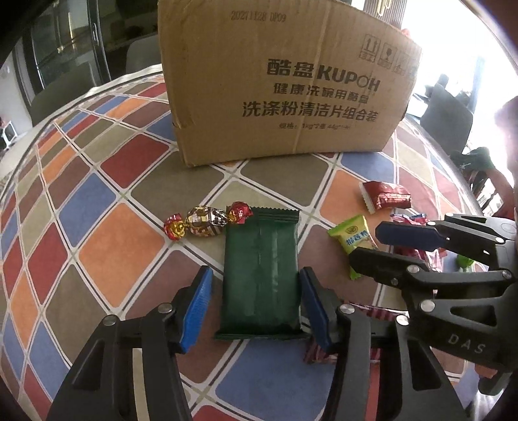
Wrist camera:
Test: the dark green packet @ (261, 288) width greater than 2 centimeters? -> Yes.
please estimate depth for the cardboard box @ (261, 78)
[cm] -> 10.8 centimeters.
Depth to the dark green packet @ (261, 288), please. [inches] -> 4.4 inches.
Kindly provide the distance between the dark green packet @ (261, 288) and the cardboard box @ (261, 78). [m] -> 0.134 meters.
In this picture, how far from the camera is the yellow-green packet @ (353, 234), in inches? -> 5.1 inches.
